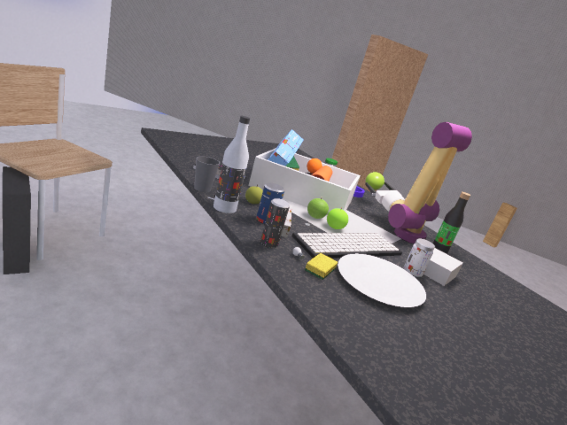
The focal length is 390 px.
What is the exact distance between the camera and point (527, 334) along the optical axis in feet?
3.388

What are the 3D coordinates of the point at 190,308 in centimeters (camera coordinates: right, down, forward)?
(-45.1, 46.9, 189.1)

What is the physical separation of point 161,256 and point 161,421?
1.058 meters

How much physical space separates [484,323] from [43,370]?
1456mm

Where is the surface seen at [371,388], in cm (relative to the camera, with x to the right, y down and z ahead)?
(16.0, 32.0, 70.5)

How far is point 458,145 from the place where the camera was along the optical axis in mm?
1294

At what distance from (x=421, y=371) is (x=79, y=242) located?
197.0 cm

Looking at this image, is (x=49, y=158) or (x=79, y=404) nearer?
(x=79, y=404)

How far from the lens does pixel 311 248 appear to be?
3.691 feet

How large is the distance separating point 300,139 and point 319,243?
1.905ft

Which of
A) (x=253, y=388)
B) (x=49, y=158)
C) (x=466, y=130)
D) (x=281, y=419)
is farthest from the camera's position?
(x=49, y=158)

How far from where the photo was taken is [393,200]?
4.721ft

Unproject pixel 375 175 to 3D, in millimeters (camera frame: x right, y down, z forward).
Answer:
(384, -154, 1624)

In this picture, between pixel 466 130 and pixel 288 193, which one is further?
pixel 288 193

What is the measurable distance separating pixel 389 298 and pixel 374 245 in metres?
0.287

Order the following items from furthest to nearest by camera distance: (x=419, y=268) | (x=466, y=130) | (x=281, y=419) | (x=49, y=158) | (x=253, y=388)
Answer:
(x=49, y=158)
(x=253, y=388)
(x=281, y=419)
(x=466, y=130)
(x=419, y=268)

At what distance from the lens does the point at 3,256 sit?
1727 mm

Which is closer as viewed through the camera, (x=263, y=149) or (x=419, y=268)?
(x=419, y=268)

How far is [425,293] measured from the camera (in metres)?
1.054

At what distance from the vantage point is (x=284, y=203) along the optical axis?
1064 millimetres

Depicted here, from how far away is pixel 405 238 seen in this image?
141.2 cm

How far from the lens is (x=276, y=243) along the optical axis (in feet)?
3.579

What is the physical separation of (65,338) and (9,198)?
636 mm
